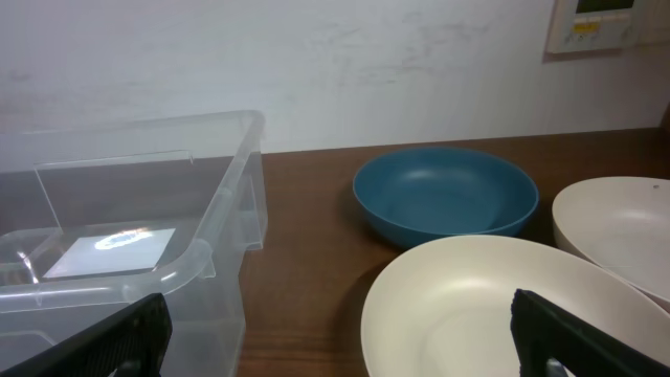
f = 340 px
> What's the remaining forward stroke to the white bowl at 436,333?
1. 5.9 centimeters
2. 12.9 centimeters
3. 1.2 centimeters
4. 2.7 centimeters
2. 12.9 centimeters
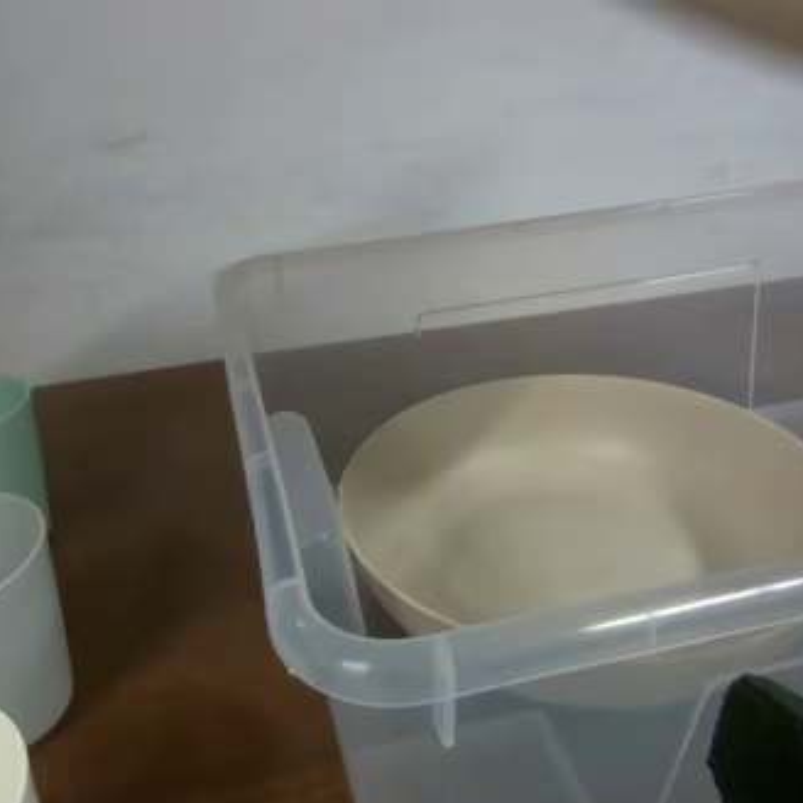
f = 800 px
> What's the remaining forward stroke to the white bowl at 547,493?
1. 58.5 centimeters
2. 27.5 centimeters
2. 27.5 centimeters
